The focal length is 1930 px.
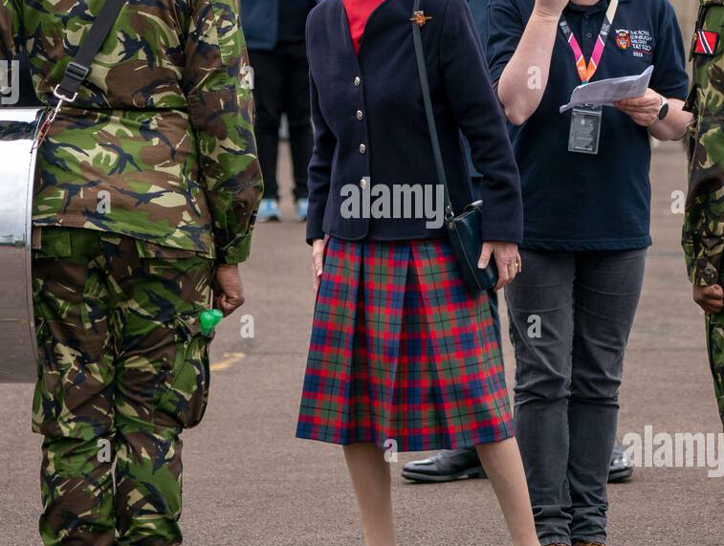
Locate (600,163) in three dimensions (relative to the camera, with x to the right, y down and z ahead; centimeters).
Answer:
(69, -32, 562)

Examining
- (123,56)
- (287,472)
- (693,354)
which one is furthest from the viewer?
(693,354)

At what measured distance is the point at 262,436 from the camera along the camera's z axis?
7.58 meters

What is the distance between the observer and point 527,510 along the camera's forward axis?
5.28m

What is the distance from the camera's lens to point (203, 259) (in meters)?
4.58

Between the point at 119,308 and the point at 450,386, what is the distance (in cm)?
104

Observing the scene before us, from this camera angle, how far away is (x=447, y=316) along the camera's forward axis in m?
5.17

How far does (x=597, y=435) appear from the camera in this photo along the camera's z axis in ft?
18.8

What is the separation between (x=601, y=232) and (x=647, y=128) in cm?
35

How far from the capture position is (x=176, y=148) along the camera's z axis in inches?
178

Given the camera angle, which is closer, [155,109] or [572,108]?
[155,109]

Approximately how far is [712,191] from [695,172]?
63 mm

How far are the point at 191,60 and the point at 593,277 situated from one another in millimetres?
1659

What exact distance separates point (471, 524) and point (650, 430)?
1.49 meters

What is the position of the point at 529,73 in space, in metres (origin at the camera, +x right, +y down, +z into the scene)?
(0.47, -0.56, 5.43)

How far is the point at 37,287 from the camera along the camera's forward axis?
14.9 ft

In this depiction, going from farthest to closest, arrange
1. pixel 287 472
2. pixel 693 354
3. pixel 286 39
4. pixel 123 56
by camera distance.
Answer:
pixel 286 39
pixel 693 354
pixel 287 472
pixel 123 56

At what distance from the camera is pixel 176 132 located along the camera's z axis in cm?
454

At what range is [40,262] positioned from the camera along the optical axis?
4520 mm

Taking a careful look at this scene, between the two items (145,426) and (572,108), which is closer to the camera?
(145,426)

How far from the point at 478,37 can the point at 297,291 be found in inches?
216

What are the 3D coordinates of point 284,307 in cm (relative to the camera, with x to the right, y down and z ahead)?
(-41, 18, 1028)

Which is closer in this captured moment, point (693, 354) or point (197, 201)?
point (197, 201)
